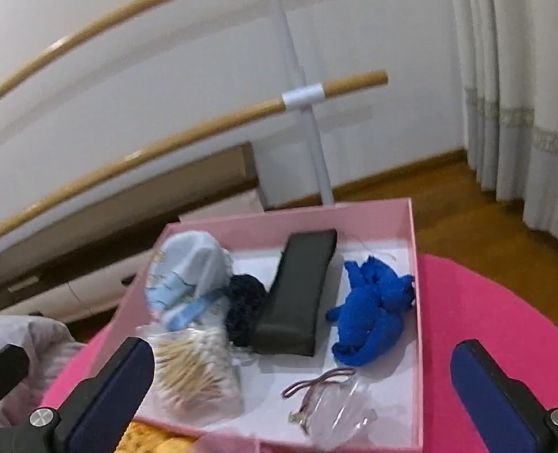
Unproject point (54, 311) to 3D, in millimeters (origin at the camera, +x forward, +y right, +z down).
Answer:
(1314, -994, 358)

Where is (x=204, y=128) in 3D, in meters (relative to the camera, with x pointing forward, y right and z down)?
(1.081, -0.238, -0.311)

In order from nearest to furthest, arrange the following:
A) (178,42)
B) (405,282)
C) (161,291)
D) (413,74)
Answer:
(405,282)
(161,291)
(178,42)
(413,74)

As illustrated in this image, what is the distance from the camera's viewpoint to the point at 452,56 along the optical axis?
51.13 inches

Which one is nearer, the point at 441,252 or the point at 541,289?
the point at 541,289

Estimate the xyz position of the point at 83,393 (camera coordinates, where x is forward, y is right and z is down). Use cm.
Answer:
(7.4, -5.1, 4.2)

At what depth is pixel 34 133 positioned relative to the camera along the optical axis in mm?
1219

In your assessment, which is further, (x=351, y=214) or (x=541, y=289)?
(x=541, y=289)

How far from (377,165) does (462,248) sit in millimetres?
580

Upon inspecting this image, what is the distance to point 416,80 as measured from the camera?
53.54 inches

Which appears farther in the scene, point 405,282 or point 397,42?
point 397,42

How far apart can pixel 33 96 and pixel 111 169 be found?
56.8 cm

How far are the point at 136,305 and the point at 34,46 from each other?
130.9cm

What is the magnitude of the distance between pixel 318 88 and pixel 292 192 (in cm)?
63.3

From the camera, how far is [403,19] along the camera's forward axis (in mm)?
1198

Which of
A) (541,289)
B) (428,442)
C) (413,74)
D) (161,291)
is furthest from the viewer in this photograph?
(413,74)

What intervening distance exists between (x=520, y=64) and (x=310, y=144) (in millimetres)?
803

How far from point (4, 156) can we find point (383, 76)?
1588 millimetres

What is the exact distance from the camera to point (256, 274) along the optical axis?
1.238 feet

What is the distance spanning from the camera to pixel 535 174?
0.994 metres

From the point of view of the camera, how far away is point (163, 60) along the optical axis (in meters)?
1.178

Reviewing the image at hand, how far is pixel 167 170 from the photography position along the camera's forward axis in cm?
144.6

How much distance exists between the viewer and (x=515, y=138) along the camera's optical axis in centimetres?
106.8
